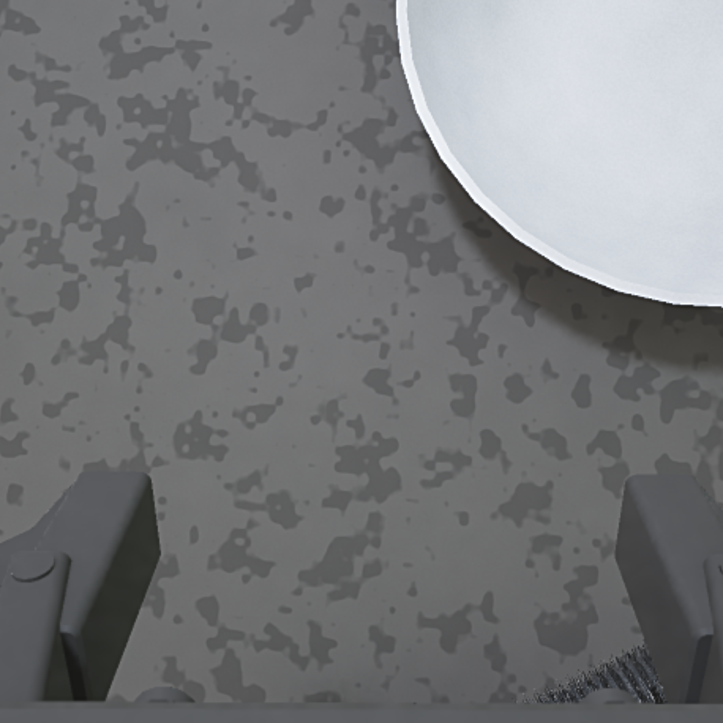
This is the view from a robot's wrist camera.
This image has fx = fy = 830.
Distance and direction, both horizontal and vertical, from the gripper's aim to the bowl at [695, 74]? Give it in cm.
9.6 right, then 3.7 up
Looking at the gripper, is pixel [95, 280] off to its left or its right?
left
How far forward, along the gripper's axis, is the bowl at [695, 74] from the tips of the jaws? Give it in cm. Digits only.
17.2
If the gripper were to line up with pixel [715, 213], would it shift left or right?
right
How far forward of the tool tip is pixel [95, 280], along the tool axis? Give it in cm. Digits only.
15.2
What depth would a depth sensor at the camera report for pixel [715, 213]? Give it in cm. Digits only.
25.0
